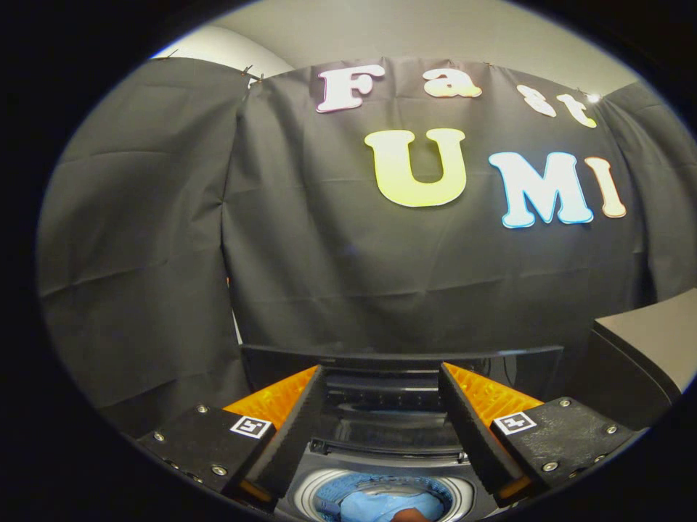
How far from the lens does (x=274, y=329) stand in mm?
674

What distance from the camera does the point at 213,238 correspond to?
0.626 m

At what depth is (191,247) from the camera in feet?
1.854

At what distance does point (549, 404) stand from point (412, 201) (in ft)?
2.248

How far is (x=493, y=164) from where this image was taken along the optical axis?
61.4 cm

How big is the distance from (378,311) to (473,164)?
0.617m

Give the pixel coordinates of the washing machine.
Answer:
(379, 453)

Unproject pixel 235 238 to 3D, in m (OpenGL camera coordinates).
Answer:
(-0.342, 0.080, -0.659)

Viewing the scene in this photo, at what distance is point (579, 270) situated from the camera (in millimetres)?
519

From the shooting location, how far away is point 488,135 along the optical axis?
0.601 metres

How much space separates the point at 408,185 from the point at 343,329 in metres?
0.537

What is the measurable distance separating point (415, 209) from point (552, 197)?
19.12 inches

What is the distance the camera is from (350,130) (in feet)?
2.256

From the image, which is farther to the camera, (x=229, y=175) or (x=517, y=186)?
(x=229, y=175)

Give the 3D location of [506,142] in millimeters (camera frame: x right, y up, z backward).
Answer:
(513, 482, -581)

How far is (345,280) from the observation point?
69.3 centimetres
